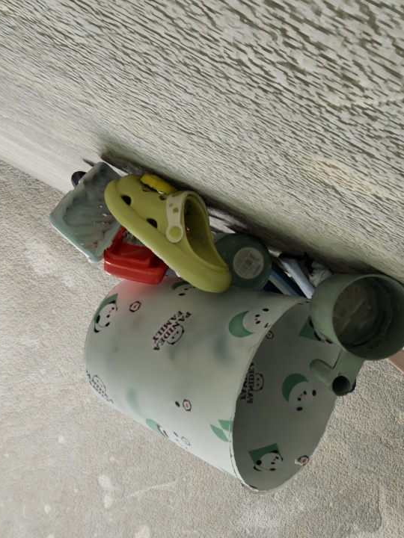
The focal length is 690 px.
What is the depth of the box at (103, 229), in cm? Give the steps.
Edges: (93, 166), (156, 283)
Physical size across the view ≈ 16.9 cm
Size in the image = sqrt((156 - 93)^2 + (283 - 166)^2) = 133 px
Distance = focal length * physical size / size in the image = 690 * 16.9 / 133 = 87.7 cm
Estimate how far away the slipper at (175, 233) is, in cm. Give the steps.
Edges: (110, 182), (230, 286)
Physical size across the view ≈ 18.1 cm
Size in the image = sqrt((230 - 110)^2 + (286 - 182)^2) = 159 px
Distance = focal length * physical size / size in the image = 690 * 18.1 / 159 = 78.5 cm
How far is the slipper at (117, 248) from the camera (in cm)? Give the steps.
Edges: (145, 173), (145, 283)
Physical size across the view ≈ 17.9 cm
Size in the image = 283 - 173 = 110 px
Distance = focal length * physical size / size in the image = 690 * 17.9 / 110 = 112.3 cm
